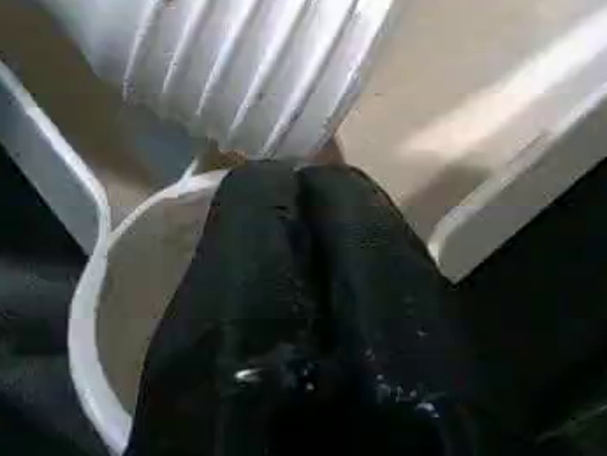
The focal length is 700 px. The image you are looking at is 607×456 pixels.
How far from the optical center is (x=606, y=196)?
204mm

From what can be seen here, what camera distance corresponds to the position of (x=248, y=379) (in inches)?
2.84

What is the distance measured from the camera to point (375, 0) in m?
0.115

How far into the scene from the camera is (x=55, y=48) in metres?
0.217

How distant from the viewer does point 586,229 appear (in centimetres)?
19.7

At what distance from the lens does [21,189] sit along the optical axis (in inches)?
7.43

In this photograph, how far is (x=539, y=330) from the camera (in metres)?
0.178

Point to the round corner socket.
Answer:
(127,310)
